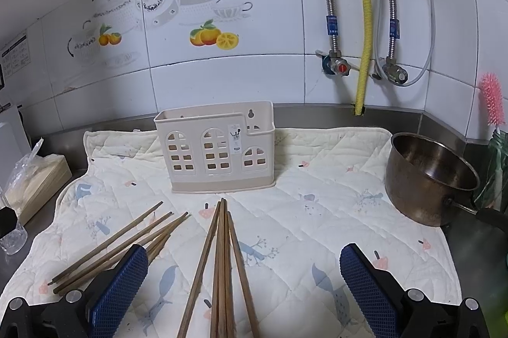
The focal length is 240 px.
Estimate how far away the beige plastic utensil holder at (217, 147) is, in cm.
41.0
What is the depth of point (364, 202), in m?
0.366
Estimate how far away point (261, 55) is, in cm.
43.7
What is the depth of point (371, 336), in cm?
18.1
